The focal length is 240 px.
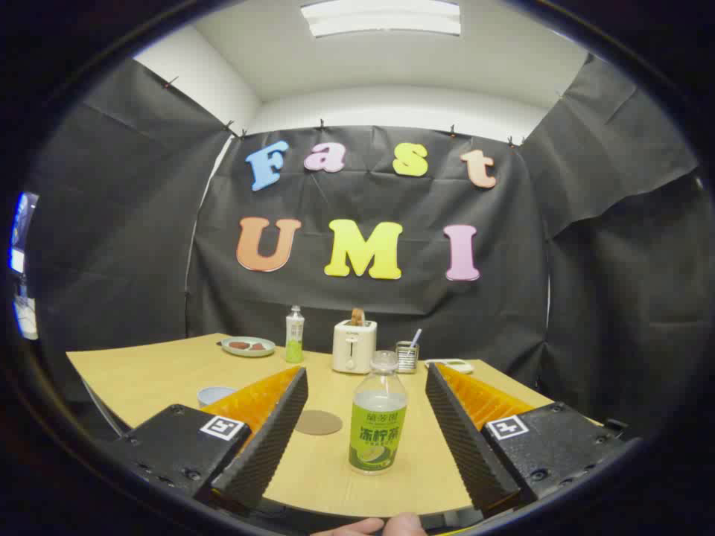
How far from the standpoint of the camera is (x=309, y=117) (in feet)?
4.399

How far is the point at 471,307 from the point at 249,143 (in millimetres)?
1676

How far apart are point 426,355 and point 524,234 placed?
2.477 ft

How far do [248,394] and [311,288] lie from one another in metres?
0.909

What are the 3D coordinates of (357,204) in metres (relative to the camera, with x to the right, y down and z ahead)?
(-0.001, -0.335, 1.068)

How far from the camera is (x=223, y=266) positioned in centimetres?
103.6

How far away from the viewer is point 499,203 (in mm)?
945

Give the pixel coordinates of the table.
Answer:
[147,376]

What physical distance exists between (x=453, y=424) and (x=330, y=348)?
90.9cm

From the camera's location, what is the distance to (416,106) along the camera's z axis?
125.9 centimetres

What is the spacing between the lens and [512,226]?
921 millimetres

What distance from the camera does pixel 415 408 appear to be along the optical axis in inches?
16.04

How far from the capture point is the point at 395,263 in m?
0.993

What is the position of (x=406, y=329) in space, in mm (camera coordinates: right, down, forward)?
(195, 284, 927)

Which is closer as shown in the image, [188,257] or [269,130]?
[188,257]

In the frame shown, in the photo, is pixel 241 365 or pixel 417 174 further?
pixel 417 174

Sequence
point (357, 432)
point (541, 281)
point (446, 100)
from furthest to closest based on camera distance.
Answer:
point (446, 100), point (541, 281), point (357, 432)

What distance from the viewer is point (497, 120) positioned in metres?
1.129
